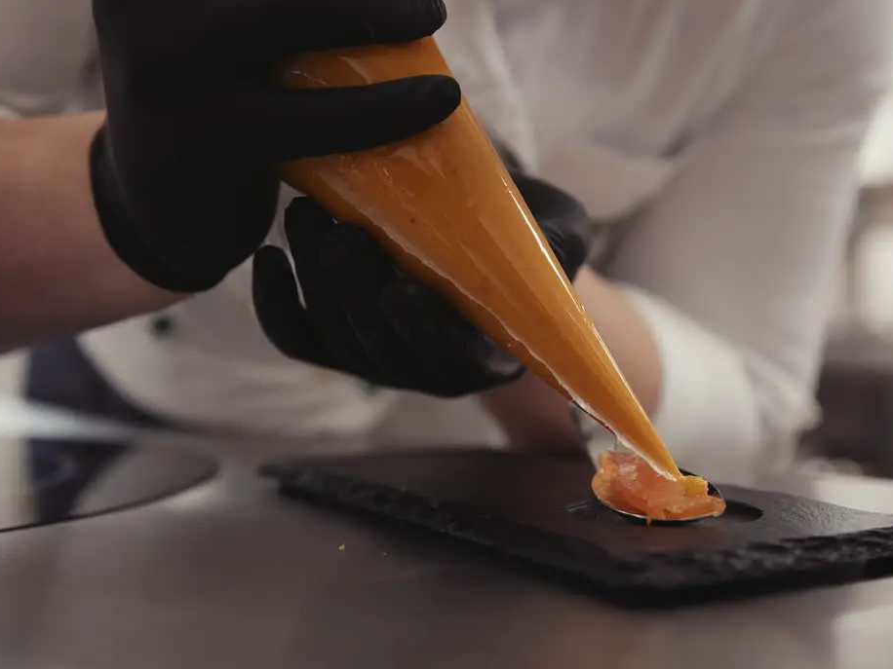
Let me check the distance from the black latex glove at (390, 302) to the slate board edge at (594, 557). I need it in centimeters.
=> 14.2 centimeters
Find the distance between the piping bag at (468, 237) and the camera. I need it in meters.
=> 0.604 meters
